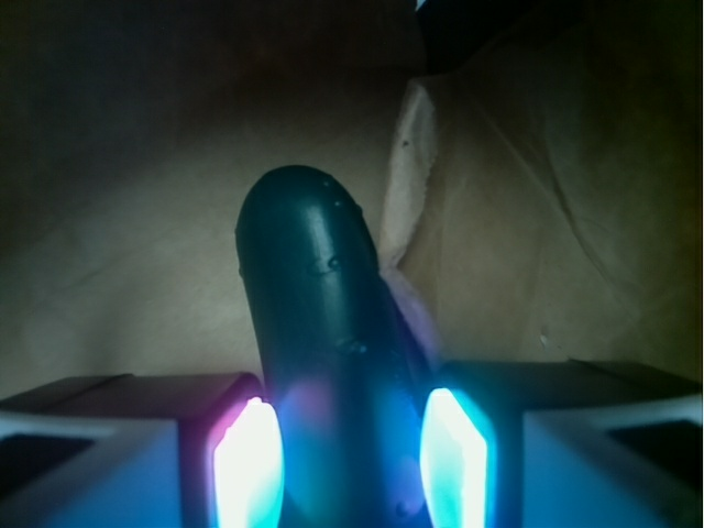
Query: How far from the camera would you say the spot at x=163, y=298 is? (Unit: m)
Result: Around 0.079 m.
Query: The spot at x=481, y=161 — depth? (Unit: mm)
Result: Around 84 mm.
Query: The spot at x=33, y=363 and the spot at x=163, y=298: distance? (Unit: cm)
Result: Around 3.1 cm.
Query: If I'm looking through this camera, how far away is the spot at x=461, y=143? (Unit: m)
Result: Around 0.084 m.
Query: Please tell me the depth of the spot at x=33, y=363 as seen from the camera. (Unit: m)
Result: Around 0.073 m.
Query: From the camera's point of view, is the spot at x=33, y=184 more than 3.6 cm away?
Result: Yes.
